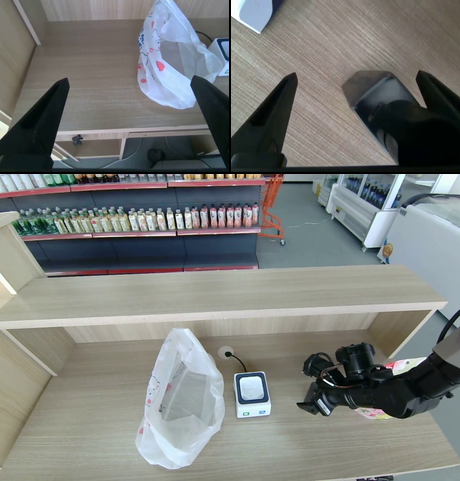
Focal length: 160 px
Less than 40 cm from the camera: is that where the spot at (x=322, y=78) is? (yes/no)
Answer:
Yes
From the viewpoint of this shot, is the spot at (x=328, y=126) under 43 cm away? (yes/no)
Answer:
Yes
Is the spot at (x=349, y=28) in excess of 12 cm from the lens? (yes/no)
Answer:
Yes
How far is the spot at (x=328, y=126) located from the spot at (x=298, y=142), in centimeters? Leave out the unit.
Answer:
4.0
